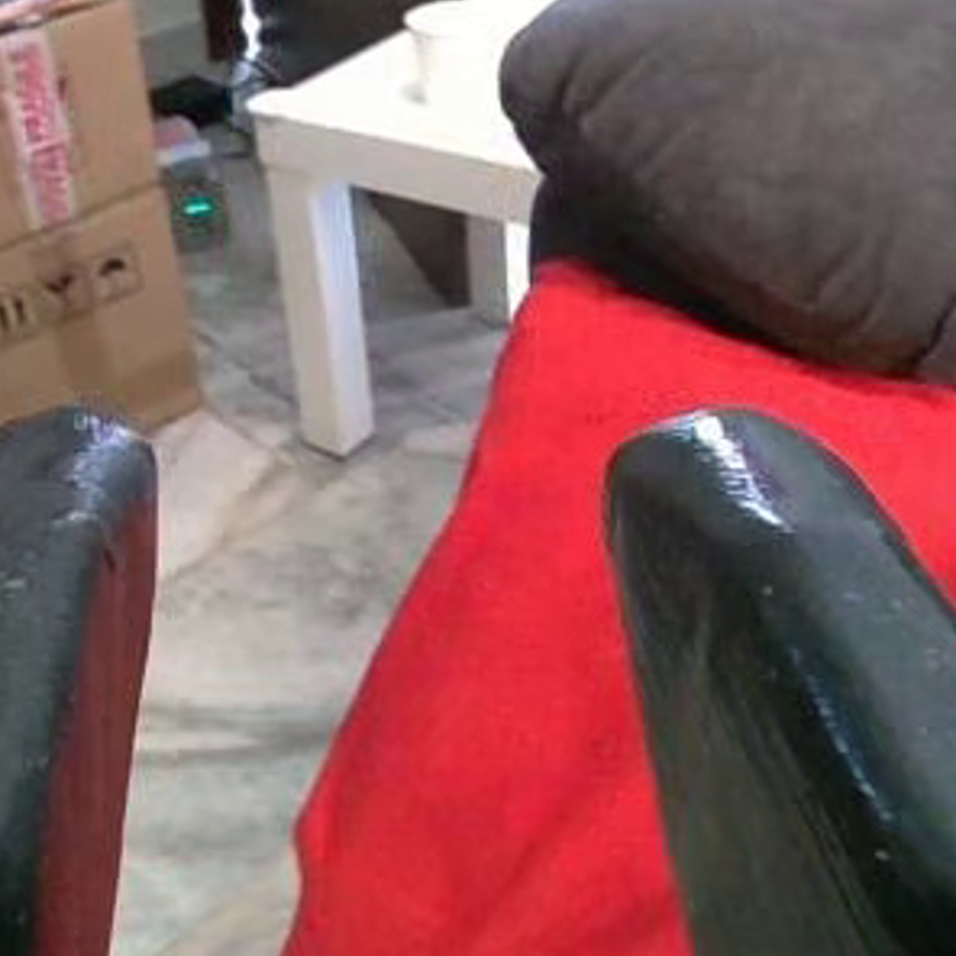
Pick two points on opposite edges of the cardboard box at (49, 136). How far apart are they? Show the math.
Physical size ≈ 16.2 cm
Edge pixels: (9, 34), (80, 215)
Size in the image = sqrt((80 - 9)^2 + (215 - 34)^2) = 194 px
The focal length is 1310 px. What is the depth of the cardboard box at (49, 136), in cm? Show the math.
Depth = focal length * physical size / size in the image = 1310 * 16.2 / 194 = 109.4 cm
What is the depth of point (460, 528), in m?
0.53
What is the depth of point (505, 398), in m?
0.54
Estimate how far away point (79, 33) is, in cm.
107.8
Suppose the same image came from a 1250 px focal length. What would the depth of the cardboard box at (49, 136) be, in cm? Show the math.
Depth = focal length * physical size / size in the image = 1250 * 16.2 / 194 = 104.4 cm
